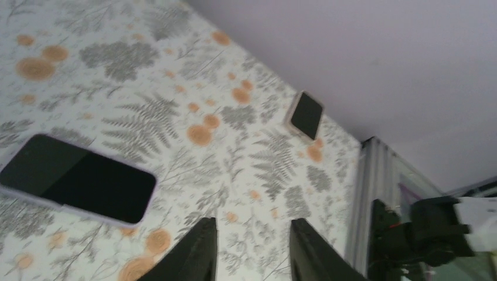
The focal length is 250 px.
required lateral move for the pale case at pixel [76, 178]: left
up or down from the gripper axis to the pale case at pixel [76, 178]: down
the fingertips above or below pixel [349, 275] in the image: above
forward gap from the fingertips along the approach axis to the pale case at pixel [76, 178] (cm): 17
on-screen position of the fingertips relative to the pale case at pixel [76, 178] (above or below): below
